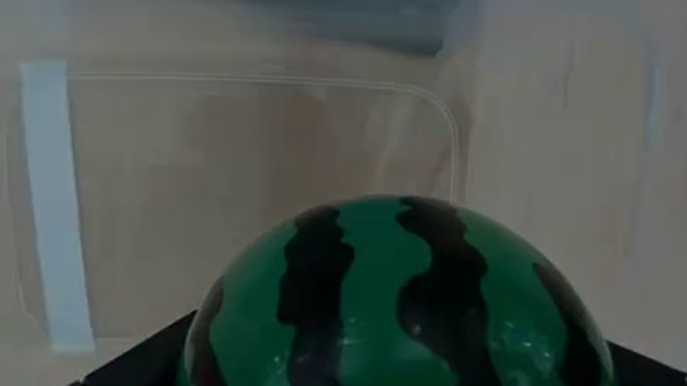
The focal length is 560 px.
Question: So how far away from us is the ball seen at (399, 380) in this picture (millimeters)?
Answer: 59

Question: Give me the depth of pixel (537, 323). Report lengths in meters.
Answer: 0.065

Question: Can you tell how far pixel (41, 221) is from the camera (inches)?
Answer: 6.0

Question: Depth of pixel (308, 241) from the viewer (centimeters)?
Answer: 7.2

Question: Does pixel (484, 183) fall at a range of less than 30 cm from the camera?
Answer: yep

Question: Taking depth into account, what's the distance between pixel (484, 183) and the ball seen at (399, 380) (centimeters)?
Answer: 12.4

